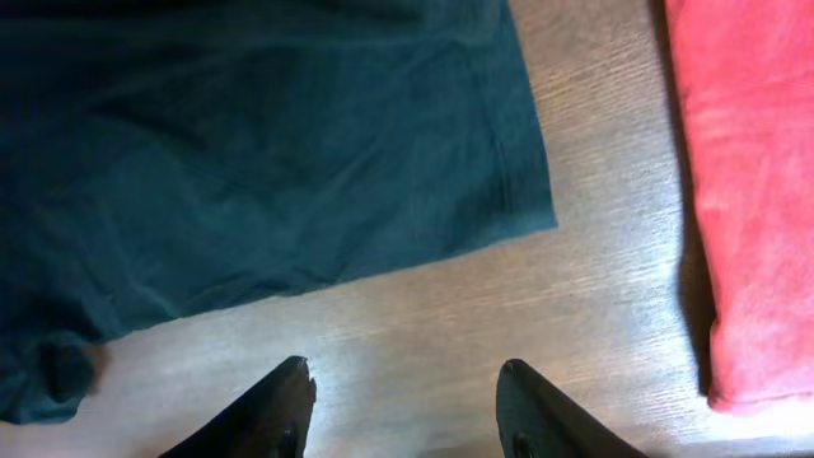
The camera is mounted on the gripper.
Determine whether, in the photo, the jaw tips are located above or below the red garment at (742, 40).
below
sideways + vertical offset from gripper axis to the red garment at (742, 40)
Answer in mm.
right 135 and up 72
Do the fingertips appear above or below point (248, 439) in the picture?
above
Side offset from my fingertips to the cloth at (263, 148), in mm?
left 85
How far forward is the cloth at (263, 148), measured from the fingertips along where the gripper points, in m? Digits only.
0.172
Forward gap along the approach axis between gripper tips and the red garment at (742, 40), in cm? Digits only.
11.0
